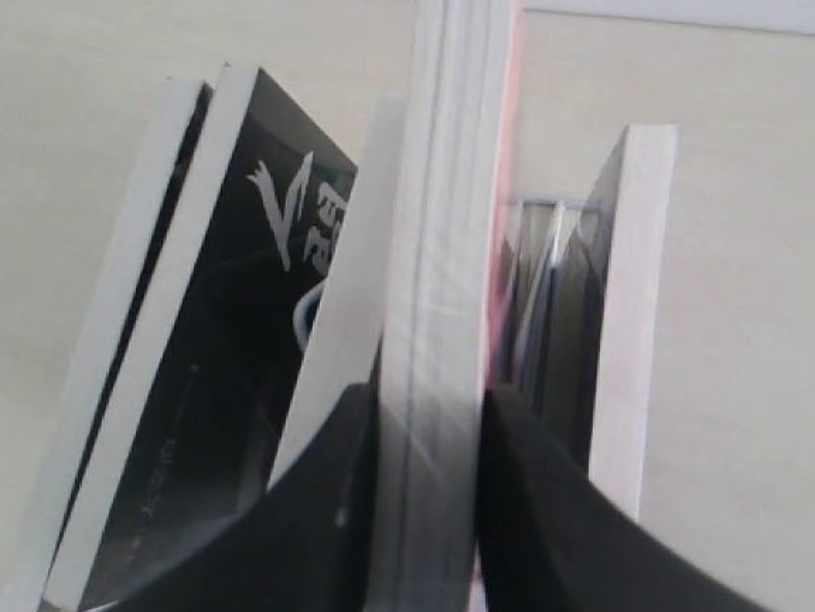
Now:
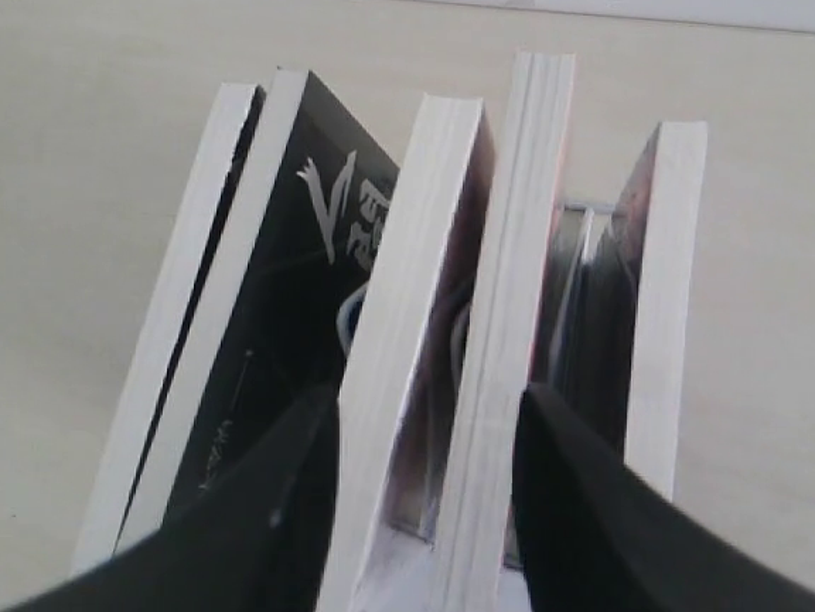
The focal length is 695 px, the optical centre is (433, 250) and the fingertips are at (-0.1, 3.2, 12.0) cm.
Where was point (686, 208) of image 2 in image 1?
[654, 216]
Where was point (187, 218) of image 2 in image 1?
[125, 226]
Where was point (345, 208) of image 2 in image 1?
[302, 213]
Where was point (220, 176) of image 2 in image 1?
[161, 180]
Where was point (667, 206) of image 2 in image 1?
[633, 212]
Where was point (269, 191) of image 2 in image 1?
[215, 196]
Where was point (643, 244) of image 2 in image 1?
[609, 251]
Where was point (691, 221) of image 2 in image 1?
[659, 229]
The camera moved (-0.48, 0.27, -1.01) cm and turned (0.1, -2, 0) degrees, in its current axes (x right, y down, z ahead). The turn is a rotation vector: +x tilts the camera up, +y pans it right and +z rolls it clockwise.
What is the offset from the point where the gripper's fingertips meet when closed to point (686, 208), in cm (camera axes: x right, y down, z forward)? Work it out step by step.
Match in image 1: (654, 216)
Lens distortion: small
Corrected for the turn = (654, 216) rotated by (-0.1, 2, 0) degrees = (681, 217)
Shift in y = 217 - 208 = 9 px, too small to triangulate
Estimated depth ~ 17.4 cm
Right of the camera = (x - centre x) * depth / focal length = (686 - 433) * 17.4 / 695 = 6.3 cm
Down from the camera = (y - centre y) * depth / focal length = (208 - 250) * 17.4 / 695 = -1.1 cm
From the fingertips = (right, down, depth) - fingertips = (6.3, -1.1, 17.4) - (-0.1, 3.2, 12.0) = (6.4, -4.3, 5.4) cm
If I closed now, would that point be between the fingertips? no
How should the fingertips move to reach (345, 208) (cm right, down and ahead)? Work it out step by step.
Match in image 1: (302, 213)
Lens distortion: small
Corrected for the turn = (302, 213) rotated by (-0.1, 2, 0) degrees = (327, 214)
Shift in x = 327 - 345 = -18 px
Pixels from centre = 327 - 433 = -106 px
Depth = (focal length * move right - pixels from centre * move ahead) / shift = (695 * (-0.48) - (-106) * (-1.01)) / (-18) = (-333.6 - 107.06) / (-18) = -440.66 / (-18) = 24.5 cm
Right of the camera = (x - centre x) * depth / focal length = (345 - 433) * 24.5 / 695 = -3.1 cm
Down from the camera = (y - centre y) * depth / focal length = (208 - 250) * 24.5 / 695 = -1.5 cm
From the fingertips = (right, down, depth) - fingertips = (-3.1, -1.5, 24.5) - (-0.1, 3.2, 12.0) = (-3.0, -4.7, 12.5) cm
If I closed now, would that point be between the fingertips? no
